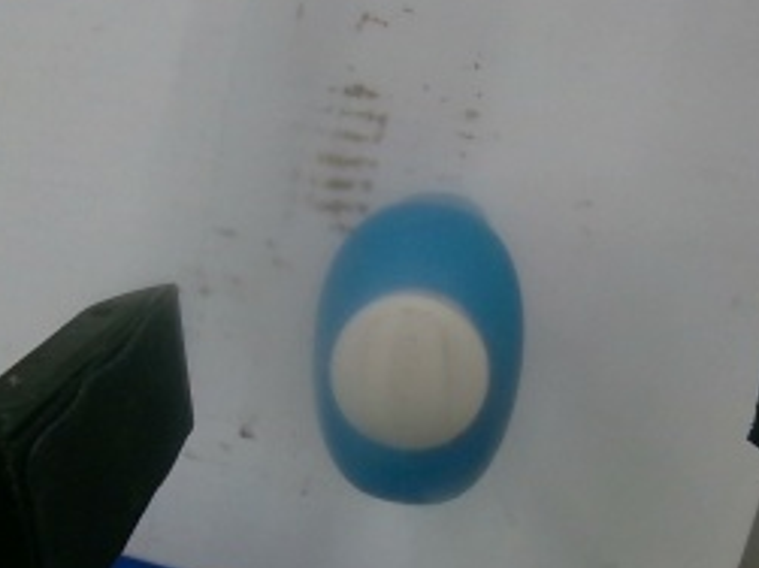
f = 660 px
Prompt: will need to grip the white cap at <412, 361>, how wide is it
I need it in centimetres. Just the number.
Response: 3.2

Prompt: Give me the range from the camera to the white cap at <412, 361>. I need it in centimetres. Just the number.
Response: 12.9

